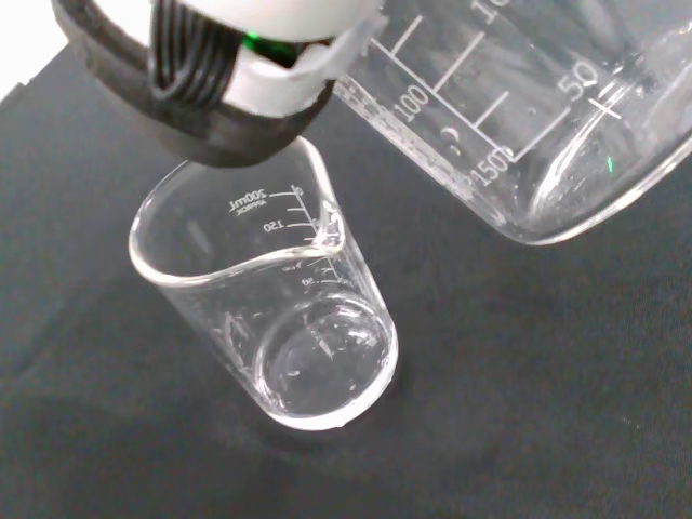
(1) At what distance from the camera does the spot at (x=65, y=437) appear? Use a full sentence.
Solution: Seen from the camera, the spot at (x=65, y=437) lies at a depth of 11.9 in.
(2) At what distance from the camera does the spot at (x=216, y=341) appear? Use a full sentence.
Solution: Seen from the camera, the spot at (x=216, y=341) lies at a depth of 8.8 in.
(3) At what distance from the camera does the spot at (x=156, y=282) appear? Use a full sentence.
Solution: Seen from the camera, the spot at (x=156, y=282) lies at a depth of 7.9 in.
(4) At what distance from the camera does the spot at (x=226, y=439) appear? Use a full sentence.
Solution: Seen from the camera, the spot at (x=226, y=439) lies at a depth of 10.8 in.
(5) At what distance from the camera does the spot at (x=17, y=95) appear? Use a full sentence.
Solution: Seen from the camera, the spot at (x=17, y=95) lies at a depth of 22.2 in.
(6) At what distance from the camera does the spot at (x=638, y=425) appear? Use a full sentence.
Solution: Seen from the camera, the spot at (x=638, y=425) lies at a depth of 8.9 in.
